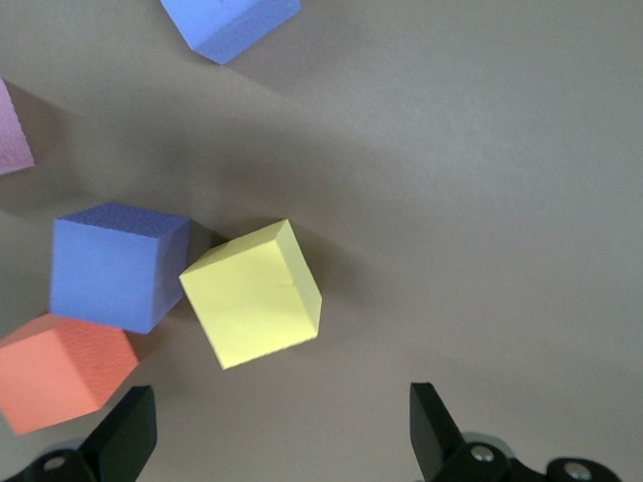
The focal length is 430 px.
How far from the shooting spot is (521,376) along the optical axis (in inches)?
12.23

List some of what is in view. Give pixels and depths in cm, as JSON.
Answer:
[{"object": "yellow block", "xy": [253, 294], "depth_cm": 24.3}]

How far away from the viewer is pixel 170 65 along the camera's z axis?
0.270 metres

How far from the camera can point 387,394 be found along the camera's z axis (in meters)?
0.319

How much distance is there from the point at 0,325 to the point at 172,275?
0.160m

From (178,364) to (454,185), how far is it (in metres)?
0.235

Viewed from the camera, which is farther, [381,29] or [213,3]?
[381,29]

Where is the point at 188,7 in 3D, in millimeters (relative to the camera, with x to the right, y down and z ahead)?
(-66, -115, 209)

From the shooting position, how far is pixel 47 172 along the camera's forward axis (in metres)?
0.291

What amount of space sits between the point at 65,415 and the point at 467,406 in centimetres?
27.3

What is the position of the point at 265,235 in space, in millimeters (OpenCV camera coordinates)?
(-34, -3, 261)

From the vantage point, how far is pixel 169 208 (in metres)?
0.293

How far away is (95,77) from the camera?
27.4cm

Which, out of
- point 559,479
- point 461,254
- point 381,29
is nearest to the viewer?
point 559,479

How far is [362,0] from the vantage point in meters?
0.257

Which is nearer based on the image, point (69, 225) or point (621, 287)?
point (69, 225)

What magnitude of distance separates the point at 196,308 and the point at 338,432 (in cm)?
15.9

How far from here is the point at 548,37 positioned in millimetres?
257
